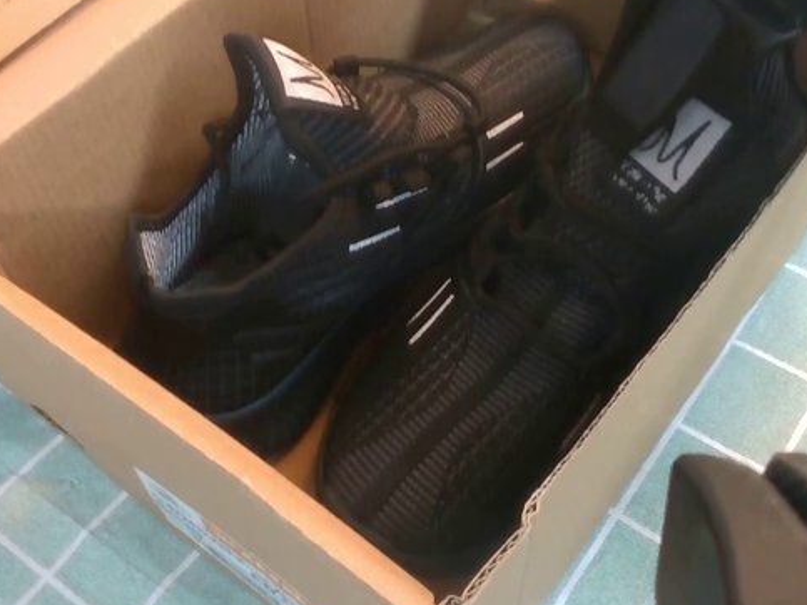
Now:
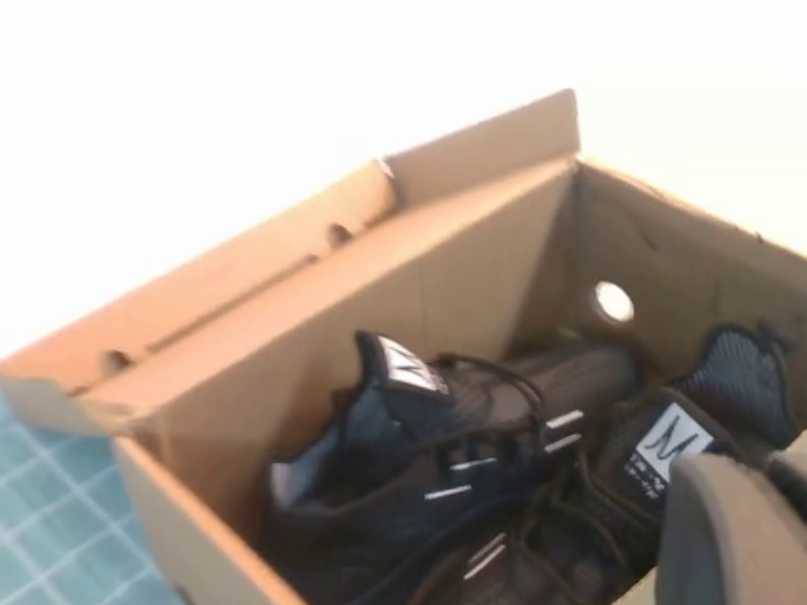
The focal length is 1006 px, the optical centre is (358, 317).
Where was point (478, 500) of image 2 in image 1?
[410, 243]
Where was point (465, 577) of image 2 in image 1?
[409, 341]
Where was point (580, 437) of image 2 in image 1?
[527, 145]
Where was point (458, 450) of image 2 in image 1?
[382, 182]
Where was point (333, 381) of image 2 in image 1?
[203, 111]
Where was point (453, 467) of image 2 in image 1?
[378, 205]
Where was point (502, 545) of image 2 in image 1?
[450, 295]
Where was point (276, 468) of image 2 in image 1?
[143, 239]
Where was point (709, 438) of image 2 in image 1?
[725, 125]
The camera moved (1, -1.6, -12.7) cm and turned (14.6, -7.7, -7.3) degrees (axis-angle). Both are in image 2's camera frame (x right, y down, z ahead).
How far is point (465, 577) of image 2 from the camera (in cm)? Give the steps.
In image 1: (409, 341)
Lens distortion: small
Corrected for the turn = (409, 341) rotated by (-14.6, 7.7, 7.3) degrees = (531, 623)
Disparity in x = 531 - 465 = 66 px
Pixels from centre = 531 - 358 = 173 px
Depth = (focal length * move right - pixels from centre * move ahead) / disparity = (1006 * 1 - 173 * (-12.7)) / 66 = (1006 - (-2197.1)) / 66 = 3203.1 / 66 = 48.5 cm
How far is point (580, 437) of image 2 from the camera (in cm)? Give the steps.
In image 1: (527, 145)
Lens distortion: small
Corrected for the turn = (527, 145) rotated by (-14.6, 7.7, 7.3) degrees = (673, 434)
Disparity in x = 673 - 580 = 93 px
Pixels from centre = 673 - 358 = 315 px
Depth = (focal length * move right - pixels from centre * move ahead) / disparity = (1006 * 1 - 315 * (-12.7)) / 93 = (1006 - (-4000.5)) / 93 = 5006.5 / 93 = 53.8 cm
